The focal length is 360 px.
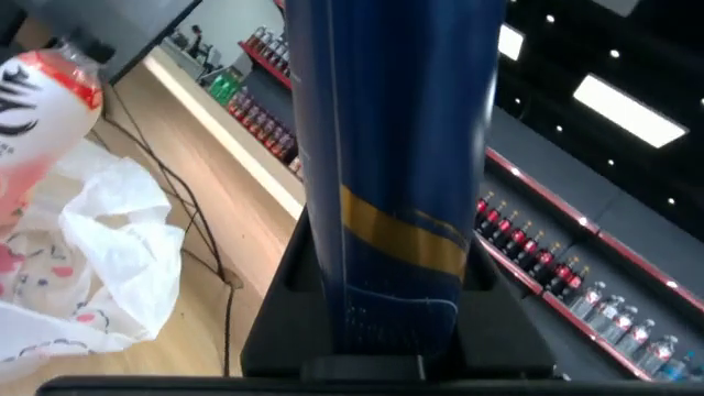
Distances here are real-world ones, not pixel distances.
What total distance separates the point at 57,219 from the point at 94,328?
98 millimetres

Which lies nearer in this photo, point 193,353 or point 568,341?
point 193,353

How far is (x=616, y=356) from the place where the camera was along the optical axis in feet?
4.67

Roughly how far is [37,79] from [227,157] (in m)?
0.37

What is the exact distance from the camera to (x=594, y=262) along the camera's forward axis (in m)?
1.61

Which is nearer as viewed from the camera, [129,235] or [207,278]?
[129,235]

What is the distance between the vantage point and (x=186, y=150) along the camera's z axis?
63.8cm

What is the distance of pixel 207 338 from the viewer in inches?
15.42

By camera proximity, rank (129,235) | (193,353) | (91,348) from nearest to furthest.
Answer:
(91,348) < (129,235) < (193,353)

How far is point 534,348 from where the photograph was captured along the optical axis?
0.07 meters

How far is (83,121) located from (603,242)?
6.166 feet

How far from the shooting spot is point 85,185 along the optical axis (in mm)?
292

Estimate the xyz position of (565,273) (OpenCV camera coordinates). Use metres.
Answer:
(0.956, 0.336, 1.585)

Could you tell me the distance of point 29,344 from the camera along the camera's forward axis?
20.4 cm

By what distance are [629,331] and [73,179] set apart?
188.5cm

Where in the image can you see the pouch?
(392,154)

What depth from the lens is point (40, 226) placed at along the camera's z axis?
0.28 m

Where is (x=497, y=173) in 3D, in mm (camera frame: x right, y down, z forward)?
(728, -120, 1772)
